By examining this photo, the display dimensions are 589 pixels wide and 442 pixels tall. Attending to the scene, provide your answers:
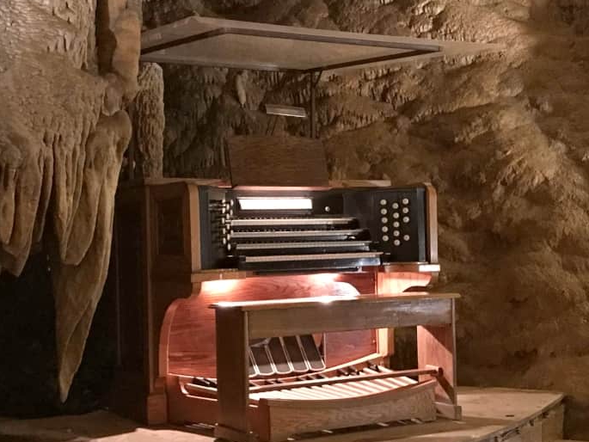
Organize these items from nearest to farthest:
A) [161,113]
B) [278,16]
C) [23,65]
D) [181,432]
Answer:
[23,65] < [181,432] < [161,113] < [278,16]

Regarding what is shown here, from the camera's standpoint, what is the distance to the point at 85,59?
210 inches

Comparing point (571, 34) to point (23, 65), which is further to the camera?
point (571, 34)

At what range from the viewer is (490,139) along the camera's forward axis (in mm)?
8034

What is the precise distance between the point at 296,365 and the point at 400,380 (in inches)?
32.1

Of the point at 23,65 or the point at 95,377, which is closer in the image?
the point at 23,65

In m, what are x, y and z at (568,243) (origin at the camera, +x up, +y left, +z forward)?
(-0.17, -2.07, 7.45)

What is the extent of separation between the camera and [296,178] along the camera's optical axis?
22.2 ft

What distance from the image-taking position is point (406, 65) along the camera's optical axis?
8.58 meters

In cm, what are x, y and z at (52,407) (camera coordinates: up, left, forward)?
(-130, 169, 694)

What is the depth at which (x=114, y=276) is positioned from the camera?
6.97m

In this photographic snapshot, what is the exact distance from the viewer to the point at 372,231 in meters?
6.91

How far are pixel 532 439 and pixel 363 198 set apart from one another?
1.98m

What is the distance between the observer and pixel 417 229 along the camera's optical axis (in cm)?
688

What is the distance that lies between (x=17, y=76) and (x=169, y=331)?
7.67 feet

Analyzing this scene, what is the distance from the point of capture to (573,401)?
6.94 m

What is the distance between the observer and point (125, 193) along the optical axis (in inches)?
269

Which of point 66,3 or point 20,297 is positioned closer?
point 66,3

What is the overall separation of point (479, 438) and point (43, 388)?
311 cm

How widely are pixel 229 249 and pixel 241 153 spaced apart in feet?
2.36

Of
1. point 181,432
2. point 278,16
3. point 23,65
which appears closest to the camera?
point 23,65

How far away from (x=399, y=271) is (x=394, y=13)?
9.19 ft

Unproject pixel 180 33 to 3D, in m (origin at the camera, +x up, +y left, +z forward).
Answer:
(1.18, 0.72, 6.25)
